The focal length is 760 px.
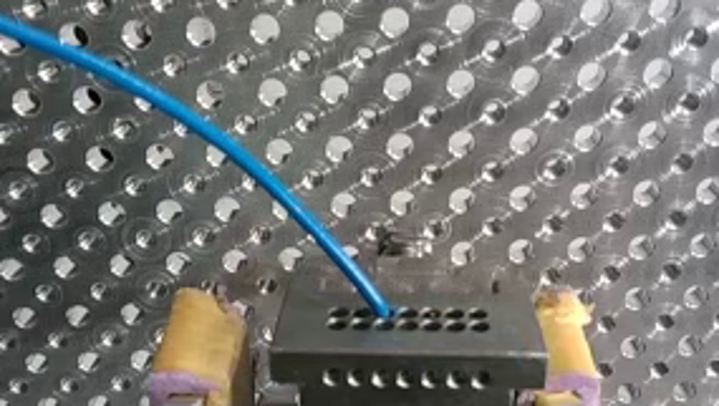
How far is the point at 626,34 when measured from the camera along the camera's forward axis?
23.5cm

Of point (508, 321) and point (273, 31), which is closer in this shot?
point (508, 321)

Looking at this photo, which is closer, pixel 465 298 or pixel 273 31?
pixel 465 298

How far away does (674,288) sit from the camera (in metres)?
0.267

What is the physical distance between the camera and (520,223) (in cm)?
26.0

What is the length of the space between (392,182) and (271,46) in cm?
6.0

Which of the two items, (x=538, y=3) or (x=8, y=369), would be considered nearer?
(x=538, y=3)

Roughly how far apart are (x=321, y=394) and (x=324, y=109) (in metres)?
0.129

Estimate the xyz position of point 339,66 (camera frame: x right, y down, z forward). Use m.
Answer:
(-0.006, -0.043, 0.241)

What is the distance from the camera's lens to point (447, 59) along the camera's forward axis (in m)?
0.239

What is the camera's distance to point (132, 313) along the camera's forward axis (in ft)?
0.919

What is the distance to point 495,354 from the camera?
13.1cm

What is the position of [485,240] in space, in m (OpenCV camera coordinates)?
(0.044, 0.013, 0.263)

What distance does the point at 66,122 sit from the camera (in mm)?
252

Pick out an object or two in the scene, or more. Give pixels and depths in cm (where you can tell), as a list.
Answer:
- perforated table (647, 74): 23.8 cm
- blue cable (84, 59)

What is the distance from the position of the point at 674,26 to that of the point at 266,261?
15.4cm

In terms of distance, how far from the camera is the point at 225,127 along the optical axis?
251 mm

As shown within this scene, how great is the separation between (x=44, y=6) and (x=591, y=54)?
0.172 meters
